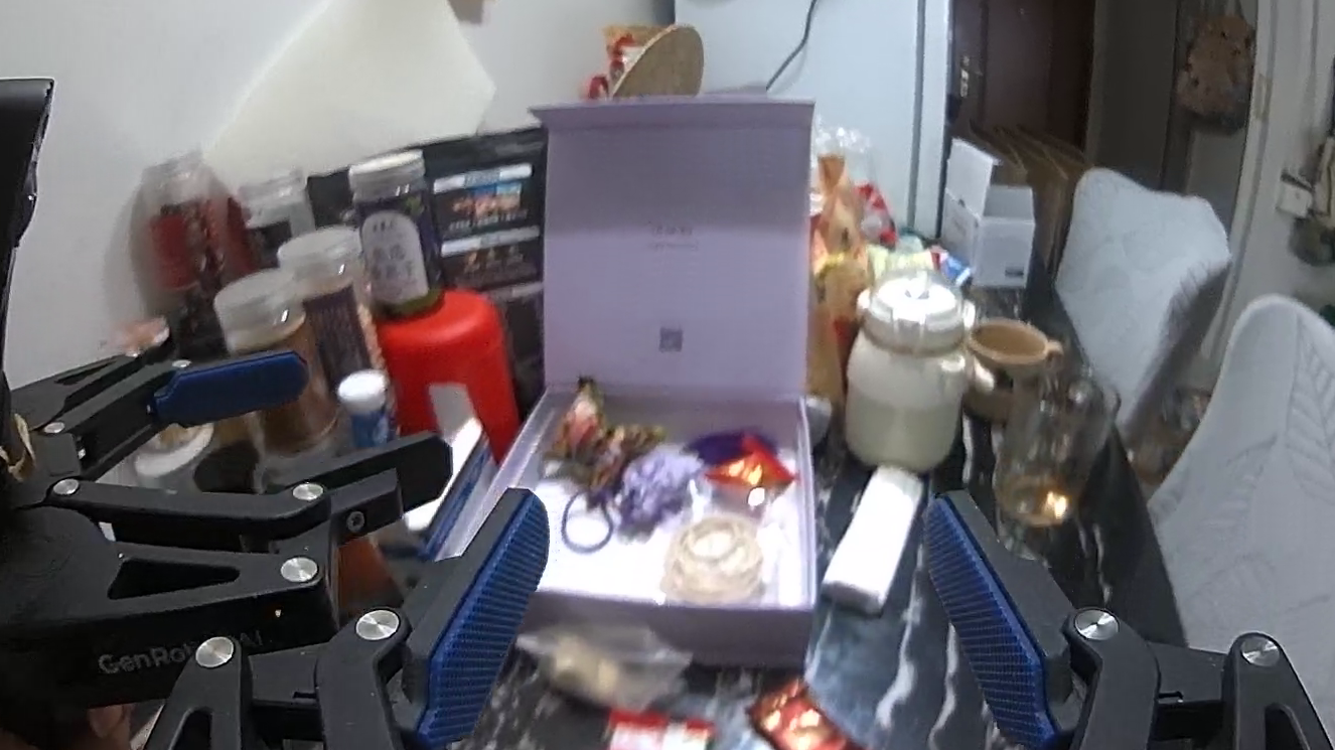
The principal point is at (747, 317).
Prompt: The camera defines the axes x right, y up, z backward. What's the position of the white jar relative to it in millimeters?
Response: (128, -24, -449)

